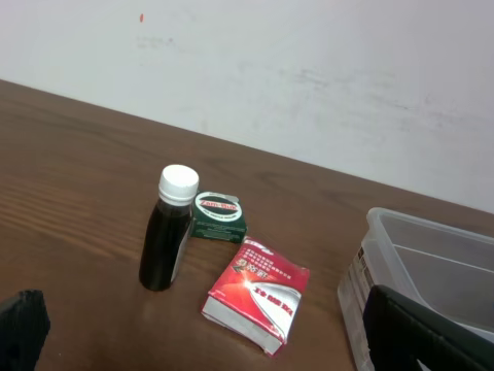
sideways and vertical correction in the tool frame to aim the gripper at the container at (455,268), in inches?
9.7 inches right, 5.4 inches down
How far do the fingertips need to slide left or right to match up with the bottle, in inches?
1.0 inches left
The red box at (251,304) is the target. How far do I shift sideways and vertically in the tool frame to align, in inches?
1.7 inches right, 5.2 inches down
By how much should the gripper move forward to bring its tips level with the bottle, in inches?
6.0 inches
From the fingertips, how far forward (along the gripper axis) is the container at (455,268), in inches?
7.0 inches
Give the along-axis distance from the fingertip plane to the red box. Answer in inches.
5.1 inches
